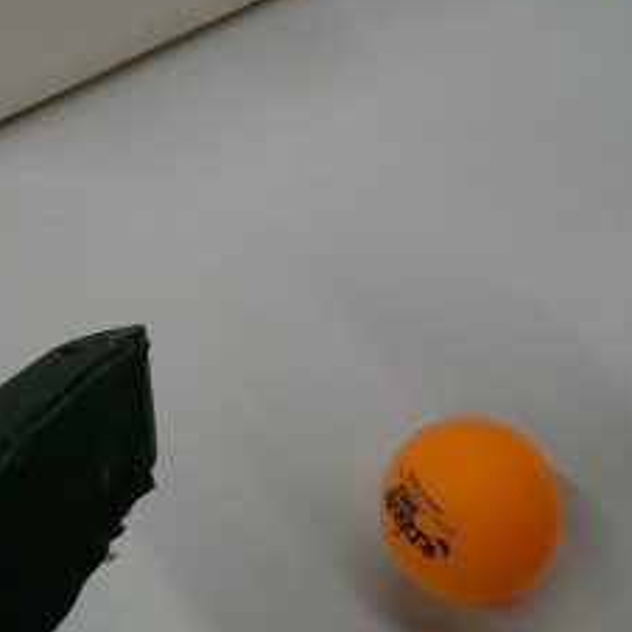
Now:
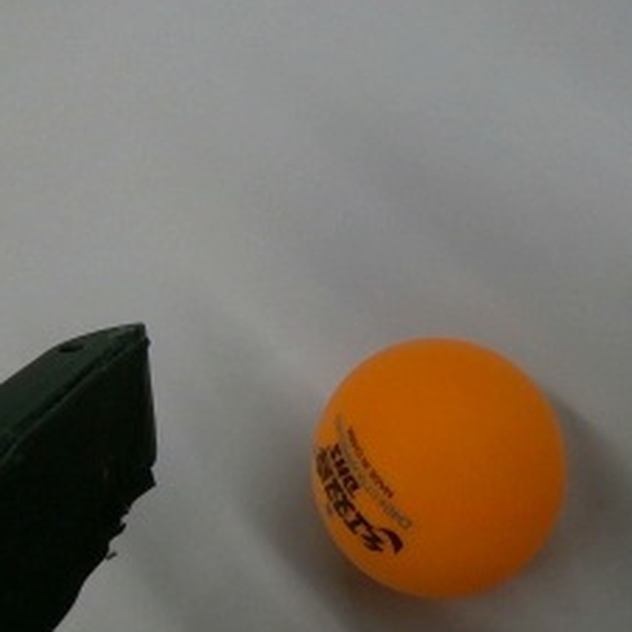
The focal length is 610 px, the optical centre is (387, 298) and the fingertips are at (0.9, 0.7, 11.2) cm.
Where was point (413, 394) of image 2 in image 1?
[453, 448]
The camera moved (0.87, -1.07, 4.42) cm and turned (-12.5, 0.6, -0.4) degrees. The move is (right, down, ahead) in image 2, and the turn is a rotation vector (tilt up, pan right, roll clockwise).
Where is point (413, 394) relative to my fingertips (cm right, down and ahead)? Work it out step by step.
Match in image 1: (453, 448)
Lens distortion: small
Without the rotation = (453, 448) rotated by (12.5, -0.6, 0.4) degrees = (444, 312)
Disparity in y = 312 - 394 = -82 px
Pixels from centre = 312 - 298 = 14 px
Depth = (focal length × move down - pixels from centre × move ahead) / disparity = (610 × (-1.07) - 14 × 4.42) / (-82) = (-652.7 - 61.88) / (-82) = -714.58 / (-82) = 8.7 cm
Right of the camera = (x - centre x) × depth / focal length = (413 - 387) × 8.7 / 610 = 0.4 cm
Down from the camera = (y - centre y) × depth / focal length = (394 - 298) × 8.7 / 610 = 1.4 cm
Offset = (right, down, depth) - fingertips = (0.4, 1.4, 8.7) - (0.9, 0.7, 11.2) = (-0.5, 0.7, -2.5) cm
Would the fingertips close on that exact spot? maybe
